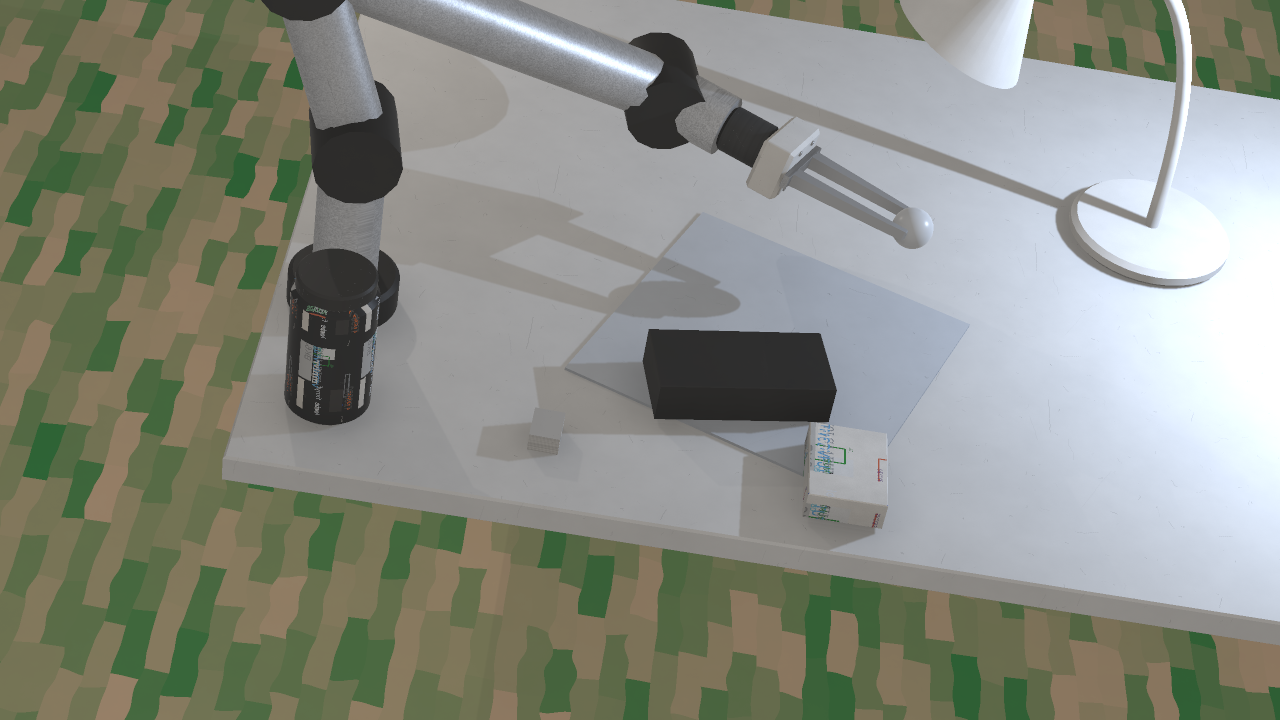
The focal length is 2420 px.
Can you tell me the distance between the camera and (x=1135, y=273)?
2327 millimetres

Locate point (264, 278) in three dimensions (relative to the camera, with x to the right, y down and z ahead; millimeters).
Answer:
(-485, -105, 3127)

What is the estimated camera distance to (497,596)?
2.758 m

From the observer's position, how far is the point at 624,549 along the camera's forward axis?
284.5cm

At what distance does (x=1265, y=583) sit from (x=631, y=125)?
2.251ft

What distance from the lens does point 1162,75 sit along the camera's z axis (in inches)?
150.58

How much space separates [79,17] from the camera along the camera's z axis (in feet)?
11.530

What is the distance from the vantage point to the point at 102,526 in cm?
275.2

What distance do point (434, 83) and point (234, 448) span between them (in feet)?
1.885

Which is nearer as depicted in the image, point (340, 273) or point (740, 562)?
point (340, 273)

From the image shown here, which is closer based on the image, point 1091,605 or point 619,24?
point 1091,605

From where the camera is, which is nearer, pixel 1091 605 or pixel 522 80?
pixel 1091 605

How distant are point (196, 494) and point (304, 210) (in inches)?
26.82

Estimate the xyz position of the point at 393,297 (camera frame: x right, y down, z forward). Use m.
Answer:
(-0.216, -0.055, 2.116)

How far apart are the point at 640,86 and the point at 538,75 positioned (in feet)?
0.360

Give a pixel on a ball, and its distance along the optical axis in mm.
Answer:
[914,227], 2158 mm

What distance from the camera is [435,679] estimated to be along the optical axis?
2.650 m

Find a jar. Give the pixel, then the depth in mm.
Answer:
(332, 336), 1948 mm

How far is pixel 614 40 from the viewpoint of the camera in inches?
84.63
